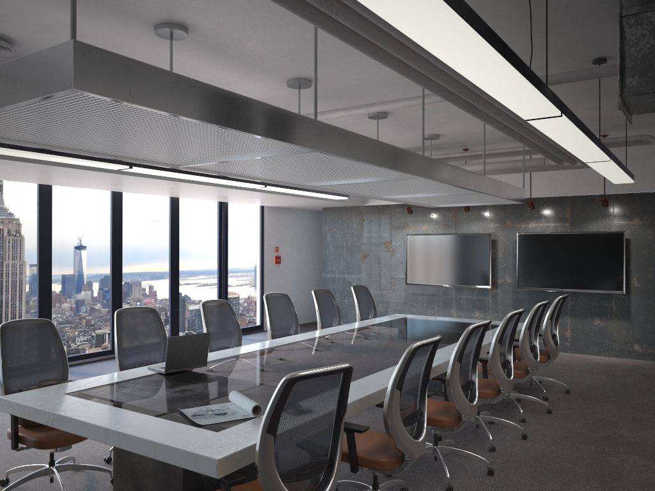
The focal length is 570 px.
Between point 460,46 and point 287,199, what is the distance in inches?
305

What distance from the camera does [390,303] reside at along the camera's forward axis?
10937 millimetres

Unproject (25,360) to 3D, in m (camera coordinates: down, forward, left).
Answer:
(0.81, 3.99, 2.12)

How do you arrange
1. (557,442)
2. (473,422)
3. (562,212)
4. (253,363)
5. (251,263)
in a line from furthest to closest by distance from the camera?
(251,263), (562,212), (473,422), (557,442), (253,363)

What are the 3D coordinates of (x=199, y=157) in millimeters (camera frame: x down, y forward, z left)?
(-611, 3941, 891)

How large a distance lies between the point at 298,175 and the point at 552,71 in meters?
2.63

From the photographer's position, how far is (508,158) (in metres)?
9.70

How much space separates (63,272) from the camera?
807 centimetres

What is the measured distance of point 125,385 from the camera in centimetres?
388

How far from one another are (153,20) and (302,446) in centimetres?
321

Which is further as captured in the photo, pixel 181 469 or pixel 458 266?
pixel 458 266

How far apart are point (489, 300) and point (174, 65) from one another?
6.82 m

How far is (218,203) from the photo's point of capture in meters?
10.6

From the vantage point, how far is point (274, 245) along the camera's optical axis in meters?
11.9

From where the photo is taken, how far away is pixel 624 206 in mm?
8711

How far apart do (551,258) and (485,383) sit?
4.69 metres

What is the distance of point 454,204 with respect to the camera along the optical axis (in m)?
8.15

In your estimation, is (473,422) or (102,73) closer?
(102,73)

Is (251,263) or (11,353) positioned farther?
(251,263)

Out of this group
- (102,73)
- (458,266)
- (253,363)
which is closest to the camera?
(102,73)

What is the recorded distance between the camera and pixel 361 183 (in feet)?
18.1

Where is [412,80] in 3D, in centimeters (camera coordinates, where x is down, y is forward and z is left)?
(-110, 376, -56)

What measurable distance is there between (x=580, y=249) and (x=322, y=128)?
6739mm
